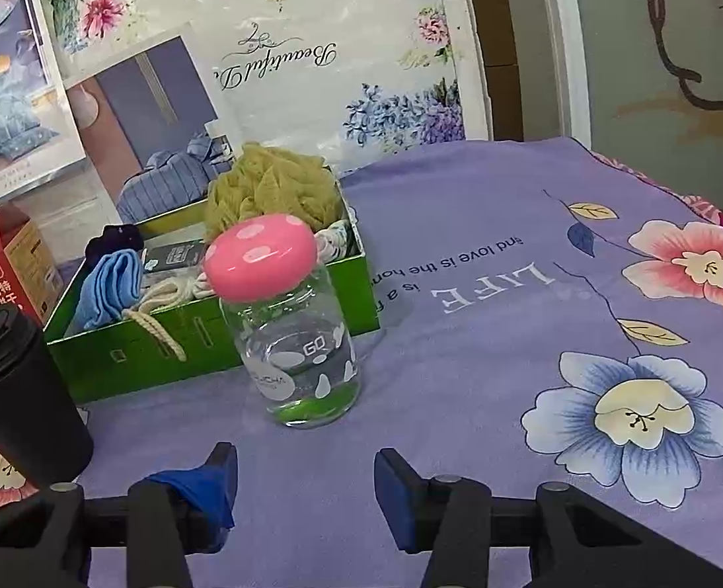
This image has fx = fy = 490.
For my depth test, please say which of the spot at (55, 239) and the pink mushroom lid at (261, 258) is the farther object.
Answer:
spot at (55, 239)
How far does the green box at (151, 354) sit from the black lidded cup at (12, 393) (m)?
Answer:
0.124
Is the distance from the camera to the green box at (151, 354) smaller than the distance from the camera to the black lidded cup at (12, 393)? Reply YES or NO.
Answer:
NO.
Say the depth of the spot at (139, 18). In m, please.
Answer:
0.479
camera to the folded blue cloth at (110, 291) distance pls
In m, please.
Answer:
0.336
